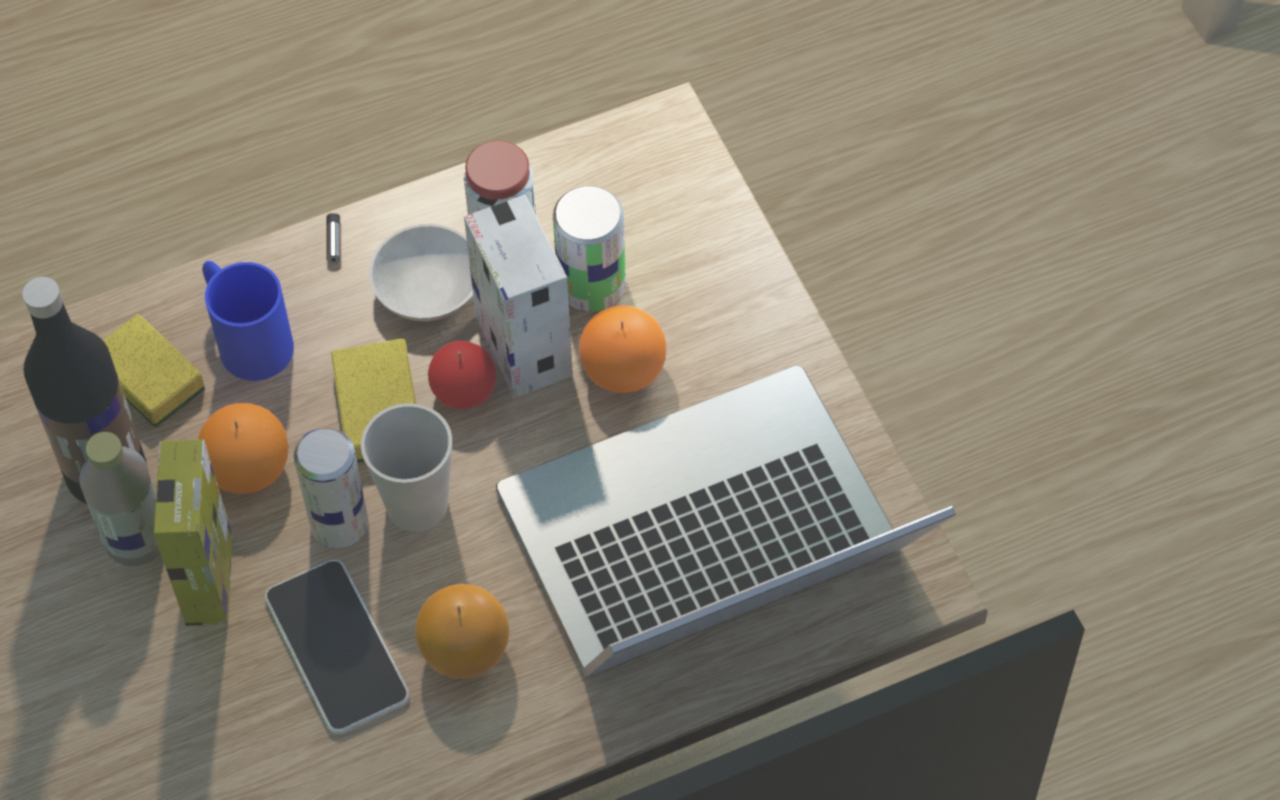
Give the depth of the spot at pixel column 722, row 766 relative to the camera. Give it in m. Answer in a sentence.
It's 2.19 m away.
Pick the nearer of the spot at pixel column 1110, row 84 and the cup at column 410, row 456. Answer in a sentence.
The nearer one is the cup at column 410, row 456.
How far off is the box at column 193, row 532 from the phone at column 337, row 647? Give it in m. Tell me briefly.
roughly 0.20 m
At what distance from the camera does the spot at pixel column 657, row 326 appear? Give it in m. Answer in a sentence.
It's about 2.53 m away.
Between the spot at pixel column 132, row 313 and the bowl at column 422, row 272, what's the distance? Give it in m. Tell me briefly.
Around 0.28 m.
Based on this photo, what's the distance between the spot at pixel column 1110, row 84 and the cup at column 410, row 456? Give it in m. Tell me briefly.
Somewhere around 1.44 m.
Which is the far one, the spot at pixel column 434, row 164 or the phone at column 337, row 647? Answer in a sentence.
The spot at pixel column 434, row 164, it's more distant.
